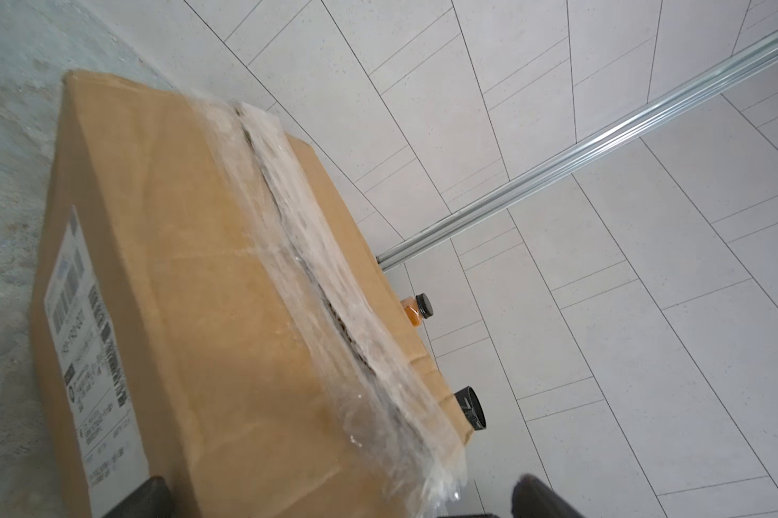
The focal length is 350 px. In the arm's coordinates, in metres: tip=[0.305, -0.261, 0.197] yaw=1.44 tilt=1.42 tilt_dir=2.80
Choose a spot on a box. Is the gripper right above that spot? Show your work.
Box: at (183, 384)
Where the gripper would land: below the image
Error right in the image: about -0.039 m
Error up in the image: about 0.021 m
Image right, in the arm's axes = (cos(yaw), sin(yaw)) = (cos(1.44), sin(1.44)) = (0.130, 0.991)
Image up, in the arm's axes = (-sin(yaw), cos(yaw)) = (-0.991, 0.130)
Move = error right * image right + error up * image up = -0.039 * (0.130, 0.991) + 0.021 * (-0.991, 0.130) = (-0.026, -0.036) m
Target = tip + move = (0.305, -0.261) + (-0.026, -0.036) = (0.279, -0.297) m
Length of the move = sqrt((-0.026)^2 + (-0.036)^2) = 0.044 m
Lined up (within 0.02 m)? 0.044 >= 0.02, so no
